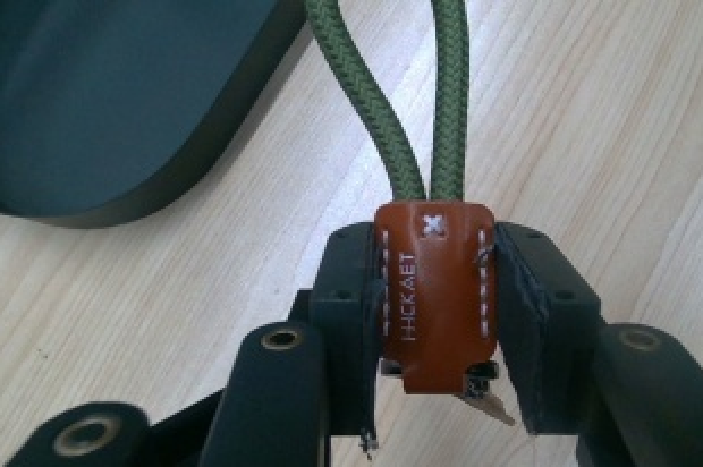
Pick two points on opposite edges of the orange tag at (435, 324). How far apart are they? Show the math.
Real span ≈ 3.8 cm
Edges: (435, 202), (435, 393)
Apparent span = 393 - 202 = 191 px
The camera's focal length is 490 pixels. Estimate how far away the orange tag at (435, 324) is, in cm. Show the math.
Depth = focal length · real span / apparent span = 490 · 3.8 / 191 = 9.7 cm
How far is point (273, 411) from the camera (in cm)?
6.2
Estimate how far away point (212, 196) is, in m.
0.23
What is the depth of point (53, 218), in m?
0.20
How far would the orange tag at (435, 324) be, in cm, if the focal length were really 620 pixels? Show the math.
Depth = focal length · real span / apparent span = 620 · 3.8 / 191 = 12.3 cm
